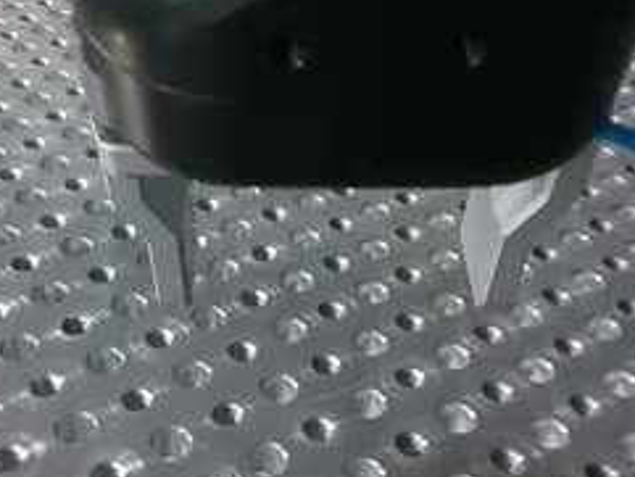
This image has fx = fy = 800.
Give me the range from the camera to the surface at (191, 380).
17.9 cm

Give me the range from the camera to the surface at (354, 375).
18.7 cm

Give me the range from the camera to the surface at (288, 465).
16.3 cm

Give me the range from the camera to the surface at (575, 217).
25.7 cm

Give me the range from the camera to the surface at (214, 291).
20.5 cm

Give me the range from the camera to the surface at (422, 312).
20.9 cm

